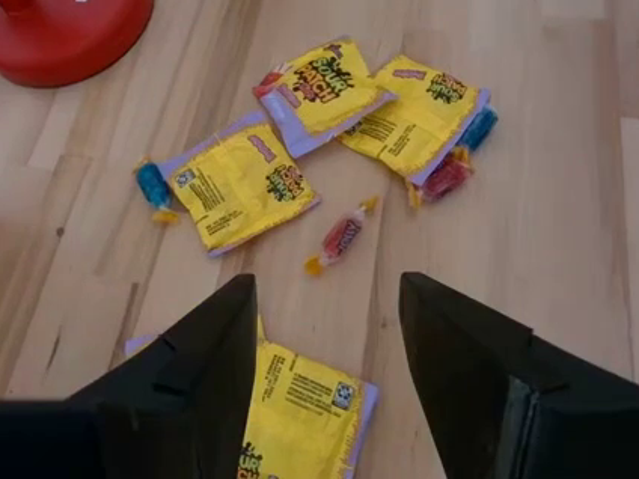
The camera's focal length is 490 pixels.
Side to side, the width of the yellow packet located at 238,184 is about 72mm.
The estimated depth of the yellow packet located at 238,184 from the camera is 309mm.
